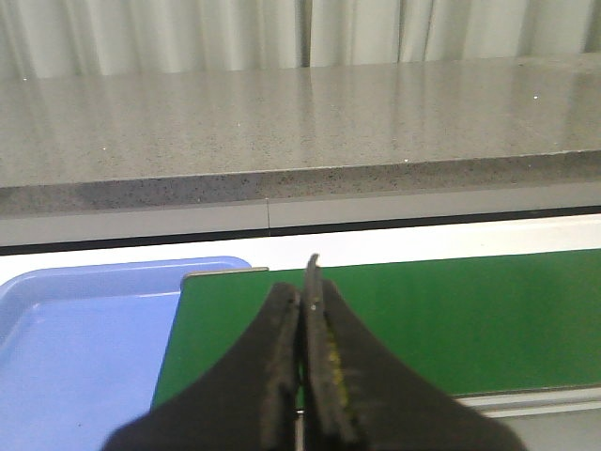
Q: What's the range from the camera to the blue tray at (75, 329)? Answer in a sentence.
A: The distance between the lens and the blue tray at (75, 329) is 45.9 cm.
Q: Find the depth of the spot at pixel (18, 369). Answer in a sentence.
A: Seen from the camera, the spot at pixel (18, 369) lies at a depth of 41.4 cm.
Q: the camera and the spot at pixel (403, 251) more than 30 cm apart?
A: Yes.
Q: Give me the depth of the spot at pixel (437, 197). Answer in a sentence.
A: The distance from the camera to the spot at pixel (437, 197) is 60.8 cm.
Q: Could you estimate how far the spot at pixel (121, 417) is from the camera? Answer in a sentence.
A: Measured from the camera, the spot at pixel (121, 417) is 36.8 cm away.
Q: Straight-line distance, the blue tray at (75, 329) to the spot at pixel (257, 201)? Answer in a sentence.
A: The distance from the blue tray at (75, 329) to the spot at pixel (257, 201) is 24.8 cm.
